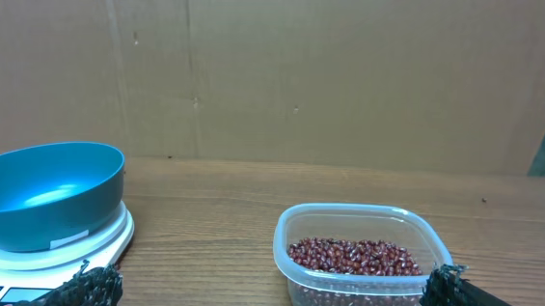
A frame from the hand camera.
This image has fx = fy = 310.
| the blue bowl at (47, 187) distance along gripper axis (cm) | 28.4 |
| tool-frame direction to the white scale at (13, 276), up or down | down |
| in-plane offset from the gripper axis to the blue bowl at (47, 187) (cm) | left: 29.7 / down: 11.5 |
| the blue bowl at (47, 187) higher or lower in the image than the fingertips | higher |
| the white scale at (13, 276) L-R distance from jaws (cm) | left: 26.0 |
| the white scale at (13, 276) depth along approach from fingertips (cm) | 16.3 |
